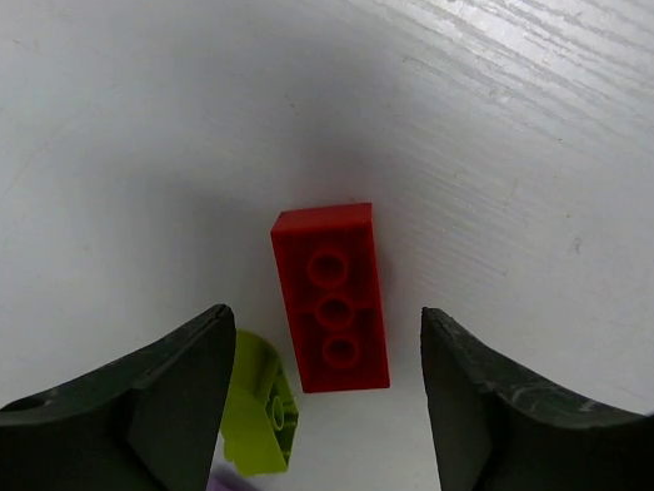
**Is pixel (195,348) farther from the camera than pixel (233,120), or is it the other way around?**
pixel (233,120)

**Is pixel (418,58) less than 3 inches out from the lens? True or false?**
false

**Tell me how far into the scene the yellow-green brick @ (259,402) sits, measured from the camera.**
approx. 6.7 inches

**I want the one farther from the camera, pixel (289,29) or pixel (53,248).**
pixel (53,248)

